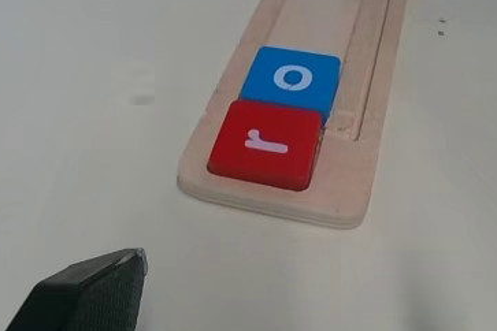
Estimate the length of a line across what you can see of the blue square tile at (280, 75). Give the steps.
Actual size ≈ 3.1 cm
Opposite edges: (250, 68), (335, 89)
Apparent size = √((335 − 250)² + (89 − 68)²) = 88 px
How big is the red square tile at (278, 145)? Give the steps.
Actual size ≈ 3.1 cm
Opposite edges: (220, 133), (315, 153)
Apparent size = √((315 − 220)² + (153 − 133)²) = 97 px
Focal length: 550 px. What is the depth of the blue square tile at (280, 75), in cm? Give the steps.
Depth = focal length × actual size / apparent size = 550 × 3.1 / 88 = 19.4 cm
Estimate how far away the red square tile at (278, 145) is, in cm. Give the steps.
Depth = focal length × actual size / apparent size = 550 × 3.1 / 97 = 17.6 cm
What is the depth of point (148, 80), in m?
0.211
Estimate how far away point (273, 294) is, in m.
0.154
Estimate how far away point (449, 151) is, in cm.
19.3
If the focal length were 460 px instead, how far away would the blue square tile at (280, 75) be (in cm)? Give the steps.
Depth = focal length × actual size / apparent size = 460 × 3.1 / 88 = 16.2 cm
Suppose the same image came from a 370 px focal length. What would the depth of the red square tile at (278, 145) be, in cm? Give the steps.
Depth = focal length × actual size / apparent size = 370 × 3.1 / 97 = 11.8 cm
